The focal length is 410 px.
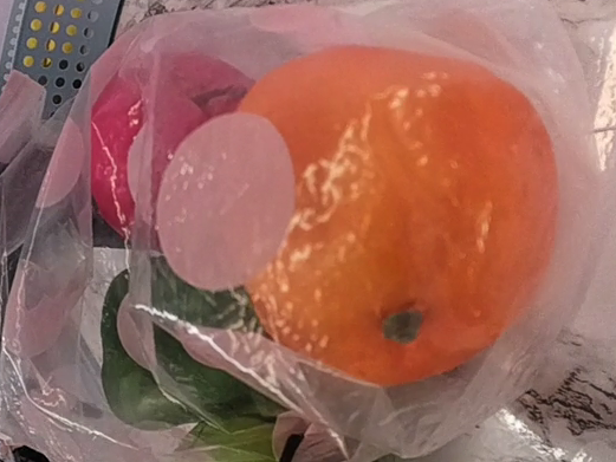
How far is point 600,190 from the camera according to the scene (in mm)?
89

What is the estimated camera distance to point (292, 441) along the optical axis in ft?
0.277

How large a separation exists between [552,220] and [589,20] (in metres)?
0.059

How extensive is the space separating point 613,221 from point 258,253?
0.092m

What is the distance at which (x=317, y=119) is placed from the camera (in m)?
0.085

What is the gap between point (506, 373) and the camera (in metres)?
0.106

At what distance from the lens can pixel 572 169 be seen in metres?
0.093

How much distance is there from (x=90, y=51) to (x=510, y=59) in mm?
317

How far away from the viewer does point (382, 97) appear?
0.084m

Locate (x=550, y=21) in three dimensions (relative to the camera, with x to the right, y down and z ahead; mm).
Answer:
(70, -61, 93)

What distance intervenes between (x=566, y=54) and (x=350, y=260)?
3.33 inches

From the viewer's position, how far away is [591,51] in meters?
0.086

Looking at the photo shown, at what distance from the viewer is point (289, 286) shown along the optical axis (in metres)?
0.089

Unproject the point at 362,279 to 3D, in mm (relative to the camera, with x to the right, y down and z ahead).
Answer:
(12, 10, 88)

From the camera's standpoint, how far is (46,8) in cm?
24.0

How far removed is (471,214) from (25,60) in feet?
1.074

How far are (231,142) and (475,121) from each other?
0.057 m

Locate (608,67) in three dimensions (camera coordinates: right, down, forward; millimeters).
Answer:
(81, -45, 84)
